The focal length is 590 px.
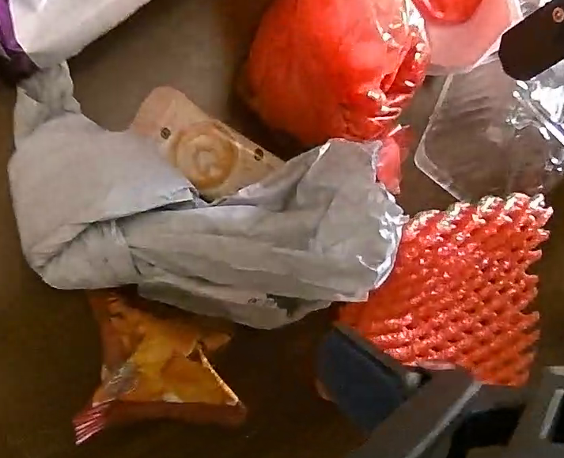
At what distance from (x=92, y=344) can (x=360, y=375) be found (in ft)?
0.368

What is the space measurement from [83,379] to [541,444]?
0.156 metres

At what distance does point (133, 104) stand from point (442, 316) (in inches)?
5.68

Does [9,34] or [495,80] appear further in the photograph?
[495,80]

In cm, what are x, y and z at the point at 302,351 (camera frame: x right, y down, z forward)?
(0.9, 4.7, 22.8)

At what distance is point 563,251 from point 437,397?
0.791 feet

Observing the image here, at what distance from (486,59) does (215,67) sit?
137 millimetres

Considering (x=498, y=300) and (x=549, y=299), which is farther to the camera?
(x=549, y=299)

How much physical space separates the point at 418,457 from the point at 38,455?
152 millimetres

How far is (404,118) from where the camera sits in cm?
26.2

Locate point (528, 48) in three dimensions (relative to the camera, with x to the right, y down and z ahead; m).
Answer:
(0.096, -0.064, 0.204)

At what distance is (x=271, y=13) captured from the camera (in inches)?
8.50

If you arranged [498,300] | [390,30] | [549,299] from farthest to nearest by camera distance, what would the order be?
[549,299], [498,300], [390,30]

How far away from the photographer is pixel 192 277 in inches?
6.97

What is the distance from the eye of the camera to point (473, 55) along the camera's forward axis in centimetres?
26.5

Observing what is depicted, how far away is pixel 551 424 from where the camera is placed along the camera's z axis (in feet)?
0.269

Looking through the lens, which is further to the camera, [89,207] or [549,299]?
[549,299]

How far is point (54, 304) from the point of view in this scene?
187 mm

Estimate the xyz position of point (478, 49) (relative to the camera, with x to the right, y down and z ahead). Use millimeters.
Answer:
(97, -82, 265)

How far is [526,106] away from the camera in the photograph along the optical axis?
0.859 ft

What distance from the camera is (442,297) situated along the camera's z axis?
0.229m

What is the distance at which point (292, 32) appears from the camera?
0.657ft

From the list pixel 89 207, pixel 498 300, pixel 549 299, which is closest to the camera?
pixel 89 207
